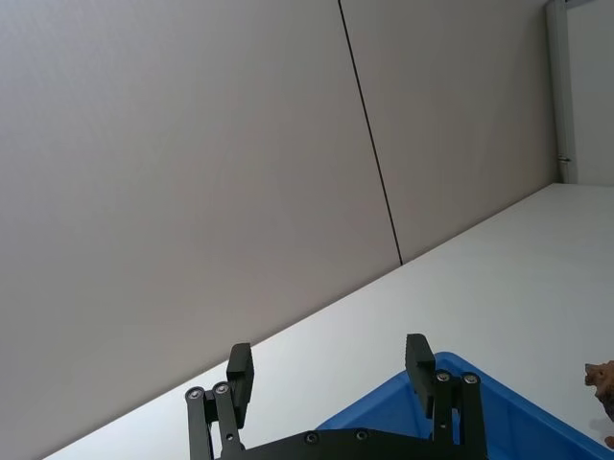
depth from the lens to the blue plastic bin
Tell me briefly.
I'd say 269 mm.

